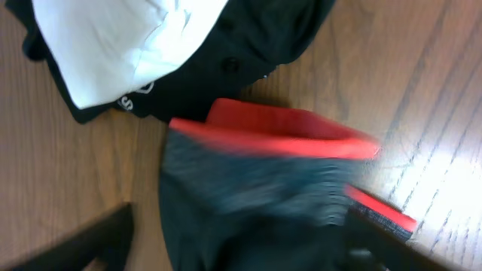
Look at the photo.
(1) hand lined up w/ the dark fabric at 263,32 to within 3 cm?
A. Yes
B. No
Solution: B.
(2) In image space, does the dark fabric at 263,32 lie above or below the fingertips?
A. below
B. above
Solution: B.
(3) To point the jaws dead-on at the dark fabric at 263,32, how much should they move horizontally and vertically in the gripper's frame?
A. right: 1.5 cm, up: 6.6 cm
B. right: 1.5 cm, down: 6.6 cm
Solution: A.
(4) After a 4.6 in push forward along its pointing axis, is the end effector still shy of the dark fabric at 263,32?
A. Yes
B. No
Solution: B.
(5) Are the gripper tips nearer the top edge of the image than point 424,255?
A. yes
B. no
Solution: A.
